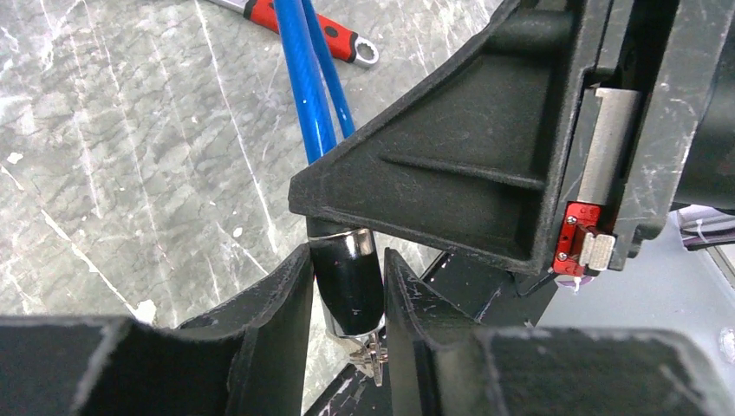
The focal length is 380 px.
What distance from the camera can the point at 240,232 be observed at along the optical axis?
11.18 inches

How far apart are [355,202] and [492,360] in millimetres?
93

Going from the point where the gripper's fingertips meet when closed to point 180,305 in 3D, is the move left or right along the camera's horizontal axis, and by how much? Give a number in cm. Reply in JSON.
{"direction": "left", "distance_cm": 12.0}

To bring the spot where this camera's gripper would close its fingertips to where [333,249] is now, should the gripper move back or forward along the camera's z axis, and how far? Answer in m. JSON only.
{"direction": "back", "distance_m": 0.020}

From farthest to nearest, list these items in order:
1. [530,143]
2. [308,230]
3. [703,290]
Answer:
[703,290]
[308,230]
[530,143]

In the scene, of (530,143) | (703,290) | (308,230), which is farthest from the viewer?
(703,290)

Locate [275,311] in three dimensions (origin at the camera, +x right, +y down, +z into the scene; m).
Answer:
(-0.020, 0.022, 0.082)

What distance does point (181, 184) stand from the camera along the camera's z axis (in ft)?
0.90

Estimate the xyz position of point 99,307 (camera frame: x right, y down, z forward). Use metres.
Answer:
(-0.167, 0.061, 0.232)

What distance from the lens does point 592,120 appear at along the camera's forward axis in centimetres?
9.0

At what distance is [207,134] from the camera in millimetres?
292

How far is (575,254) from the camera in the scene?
0.311ft

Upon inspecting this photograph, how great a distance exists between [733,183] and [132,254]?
0.967ft

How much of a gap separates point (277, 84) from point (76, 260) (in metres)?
0.20

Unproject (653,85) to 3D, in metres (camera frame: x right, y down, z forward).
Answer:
(0.063, -0.027, 0.081)

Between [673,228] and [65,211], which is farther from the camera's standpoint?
[673,228]

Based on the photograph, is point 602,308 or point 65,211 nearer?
point 65,211

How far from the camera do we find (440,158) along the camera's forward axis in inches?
4.37

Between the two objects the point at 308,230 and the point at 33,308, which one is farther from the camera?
the point at 33,308

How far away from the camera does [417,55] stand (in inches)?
16.81

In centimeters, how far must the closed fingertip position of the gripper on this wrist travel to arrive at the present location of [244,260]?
15.7

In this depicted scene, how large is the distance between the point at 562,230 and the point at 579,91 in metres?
0.04

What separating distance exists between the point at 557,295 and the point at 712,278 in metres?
0.40

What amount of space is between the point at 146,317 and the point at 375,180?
20.7 cm

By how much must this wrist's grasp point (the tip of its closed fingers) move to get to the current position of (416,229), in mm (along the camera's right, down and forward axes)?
(22, -12, -33)

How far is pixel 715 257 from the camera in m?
0.63

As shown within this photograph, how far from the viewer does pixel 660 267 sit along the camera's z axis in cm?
54.1
